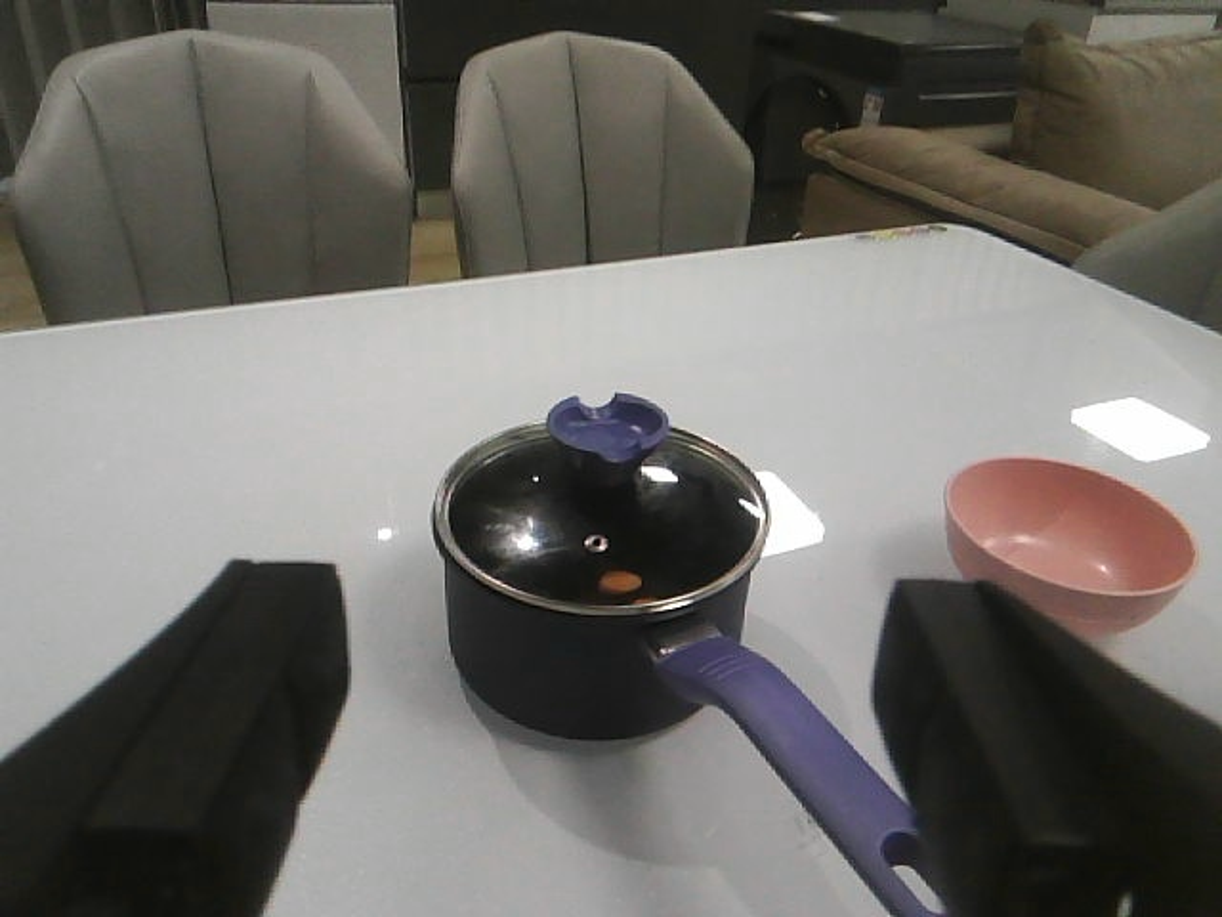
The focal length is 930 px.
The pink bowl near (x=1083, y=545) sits 57.6 centimetres from the camera.
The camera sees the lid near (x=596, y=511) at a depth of 46.1 centimetres.
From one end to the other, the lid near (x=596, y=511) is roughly 16.9 centimetres.
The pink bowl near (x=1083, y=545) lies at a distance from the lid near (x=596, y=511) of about 31.9 centimetres.
